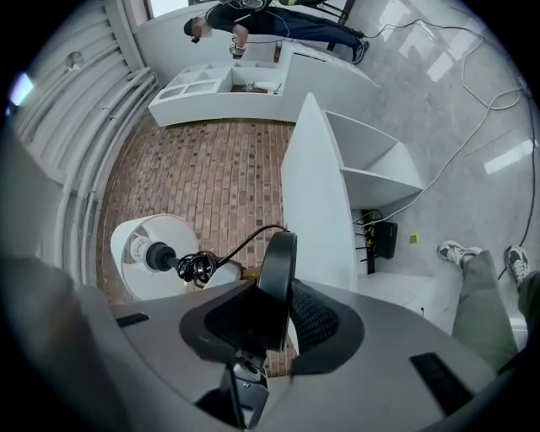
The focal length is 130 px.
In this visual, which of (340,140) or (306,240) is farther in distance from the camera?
(340,140)

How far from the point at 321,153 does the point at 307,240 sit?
0.337 m

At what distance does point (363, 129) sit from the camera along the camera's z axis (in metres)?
0.513

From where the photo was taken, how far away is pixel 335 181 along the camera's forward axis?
0.334 metres

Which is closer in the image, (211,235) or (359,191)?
(359,191)

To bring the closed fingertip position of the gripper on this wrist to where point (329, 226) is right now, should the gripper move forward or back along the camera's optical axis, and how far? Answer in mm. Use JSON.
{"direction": "forward", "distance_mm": 258}

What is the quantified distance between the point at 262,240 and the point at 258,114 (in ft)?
3.554

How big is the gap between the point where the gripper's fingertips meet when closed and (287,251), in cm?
3.1

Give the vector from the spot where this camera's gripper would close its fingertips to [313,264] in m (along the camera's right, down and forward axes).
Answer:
(0.164, 0.129, 0.349)

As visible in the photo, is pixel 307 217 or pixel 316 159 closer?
pixel 316 159

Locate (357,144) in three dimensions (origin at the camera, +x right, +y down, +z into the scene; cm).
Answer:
(50.3, -42.6, 61.3)

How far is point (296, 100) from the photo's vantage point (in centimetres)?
82.8

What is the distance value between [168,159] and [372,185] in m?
1.415

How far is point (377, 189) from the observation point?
46.6 centimetres

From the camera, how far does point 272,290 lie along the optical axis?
96 mm

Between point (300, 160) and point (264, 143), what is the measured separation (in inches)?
24.01

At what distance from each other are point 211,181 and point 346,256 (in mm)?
938

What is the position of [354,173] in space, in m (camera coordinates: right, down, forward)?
(0.259, -0.136, 0.348)

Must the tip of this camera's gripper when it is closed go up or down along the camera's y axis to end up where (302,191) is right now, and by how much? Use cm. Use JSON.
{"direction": "up", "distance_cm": 16.6}

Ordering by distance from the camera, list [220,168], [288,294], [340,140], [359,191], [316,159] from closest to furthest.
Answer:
[288,294] → [316,159] → [359,191] → [340,140] → [220,168]

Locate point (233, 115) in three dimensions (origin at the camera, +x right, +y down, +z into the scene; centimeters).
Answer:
(-34.8, -90.9, 93.8)

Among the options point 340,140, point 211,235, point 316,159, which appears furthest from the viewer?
point 211,235

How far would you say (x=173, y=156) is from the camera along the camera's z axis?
87.6cm

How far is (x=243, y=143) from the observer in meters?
0.990

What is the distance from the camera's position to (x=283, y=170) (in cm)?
90.9

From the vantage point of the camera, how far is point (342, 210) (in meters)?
0.309

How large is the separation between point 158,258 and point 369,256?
44.28 inches
